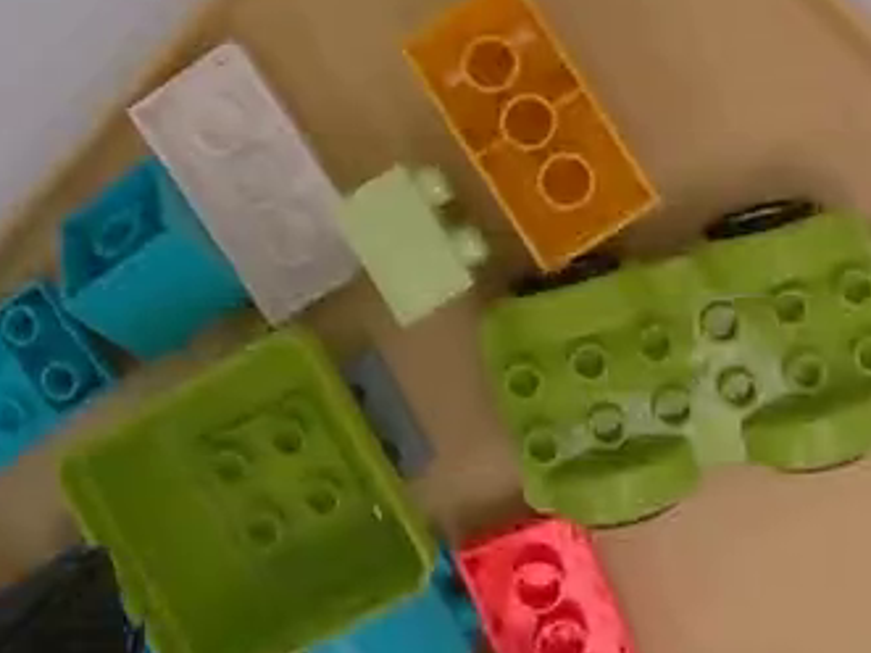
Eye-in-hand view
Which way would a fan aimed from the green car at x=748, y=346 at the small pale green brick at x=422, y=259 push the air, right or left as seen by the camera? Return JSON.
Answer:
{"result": "left"}
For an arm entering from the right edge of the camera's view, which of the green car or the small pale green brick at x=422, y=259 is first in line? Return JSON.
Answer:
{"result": "the green car"}
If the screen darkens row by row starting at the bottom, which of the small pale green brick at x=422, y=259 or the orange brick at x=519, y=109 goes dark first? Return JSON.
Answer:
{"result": "the small pale green brick"}
